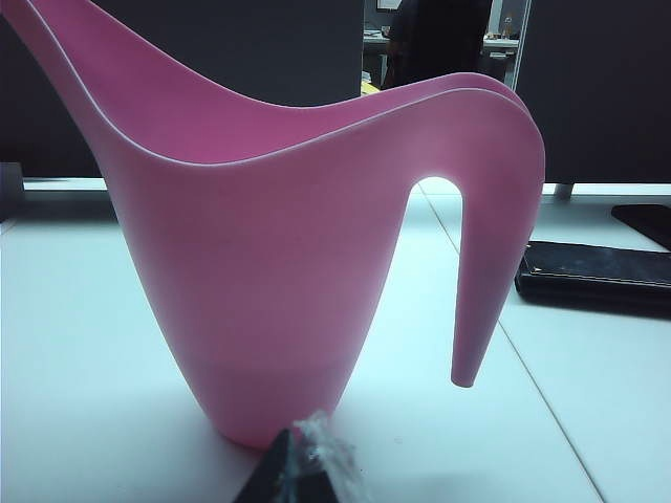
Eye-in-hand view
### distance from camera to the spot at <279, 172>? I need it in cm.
16.8

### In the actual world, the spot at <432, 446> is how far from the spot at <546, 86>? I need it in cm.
50.4

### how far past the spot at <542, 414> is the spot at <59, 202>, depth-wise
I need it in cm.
29.8

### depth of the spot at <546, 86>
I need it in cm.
61.2

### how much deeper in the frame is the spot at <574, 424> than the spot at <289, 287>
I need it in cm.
11.0

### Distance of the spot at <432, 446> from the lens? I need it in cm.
29.1

